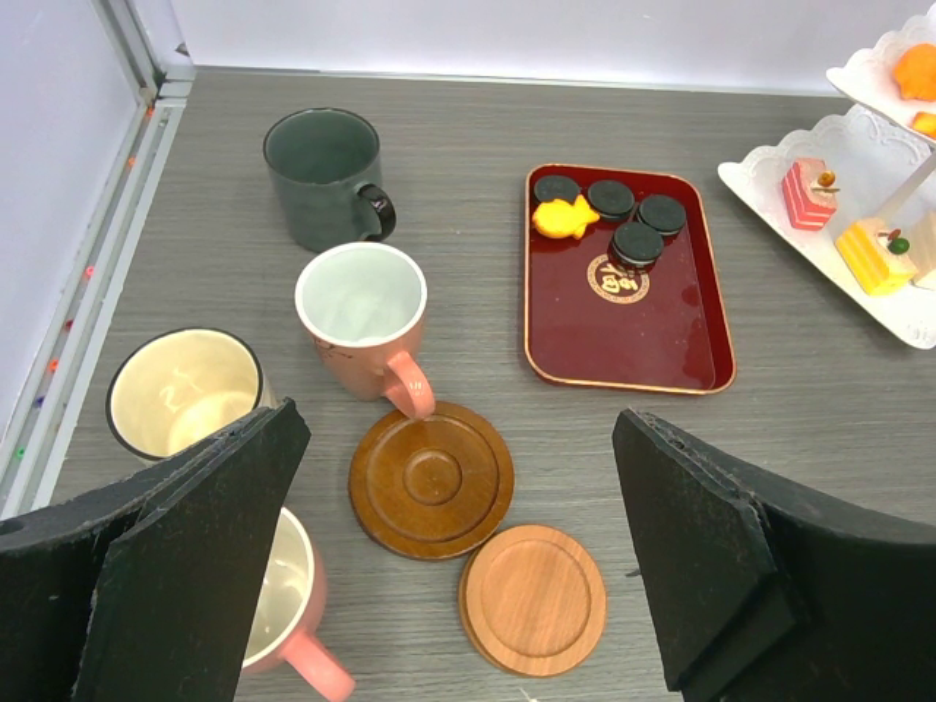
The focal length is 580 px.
<question>Suppose the dark red tray seen at (x=654, y=335) moved straight down the image without any sideways drift. Would it end up in the right half of the frame? Answer in JSON.</question>
<answer>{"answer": "yes"}</answer>
<question>Wedging a spacer between the pink mug seen at (x=361, y=288) and the cream mug seen at (x=190, y=380), should it be placed just left or right of the cream mug seen at (x=190, y=380) in the image? Answer in JSON.</question>
<answer>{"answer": "right"}</answer>
<question>Which way in the image would the cream mug seen at (x=190, y=380) need to slide to cover the pink mug seen at (x=361, y=288), right or left? Answer in JSON.</question>
<answer>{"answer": "right"}</answer>
<question>Would shifting the gripper to the left, as the camera sees it, shrink its sideways misalignment with the dark green mug seen at (x=323, y=149)? Answer in JSON.</question>
<answer>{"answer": "yes"}</answer>
<question>To push the dark green mug seen at (x=323, y=149) toward the gripper, which side of it should your hand go on, left or right, as seen from the camera? Answer in JSON.</question>
<answer>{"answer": "left"}</answer>
